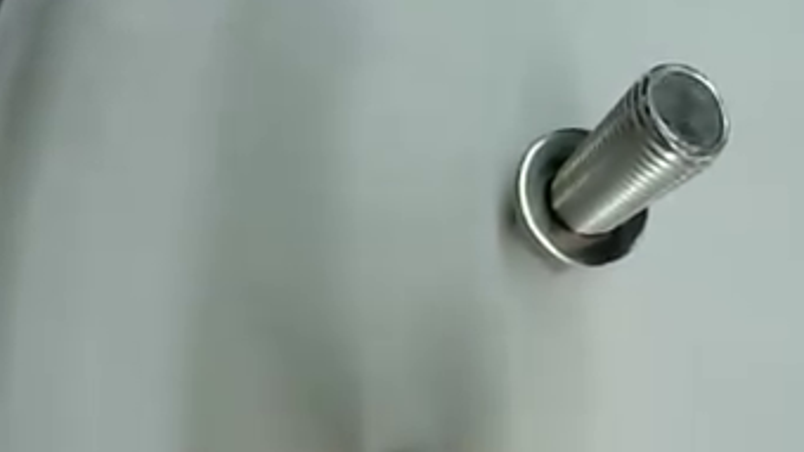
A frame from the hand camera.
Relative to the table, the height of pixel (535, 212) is 1.5 centimeters.
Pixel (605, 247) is 1.7 centimeters above the table.
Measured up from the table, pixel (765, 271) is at 0.0 centimeters.
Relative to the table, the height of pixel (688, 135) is 6.6 centimeters.
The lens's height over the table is 13.0 centimeters.
